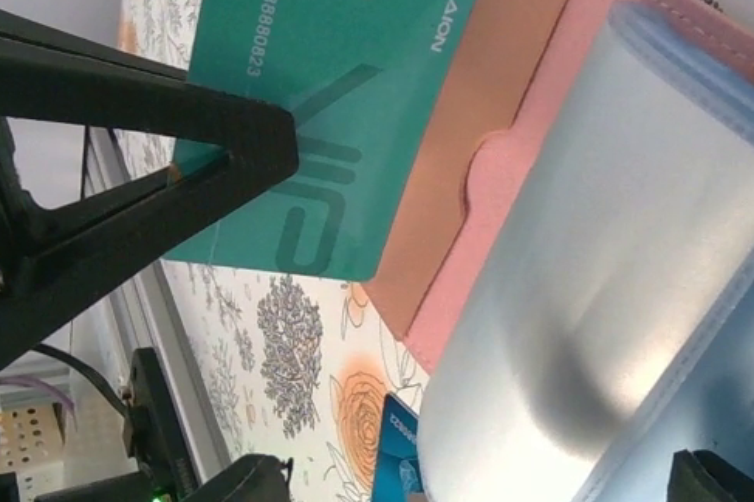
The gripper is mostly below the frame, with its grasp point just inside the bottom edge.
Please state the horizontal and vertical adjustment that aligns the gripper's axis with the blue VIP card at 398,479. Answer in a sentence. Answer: Aligning the claw with the blue VIP card at 398,479 in the gripper's frame takes 1.0 inches left and 2.7 inches down.
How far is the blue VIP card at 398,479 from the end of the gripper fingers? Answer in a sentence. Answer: The distance separating the blue VIP card at 398,479 from the fingertips is 4.0 inches.
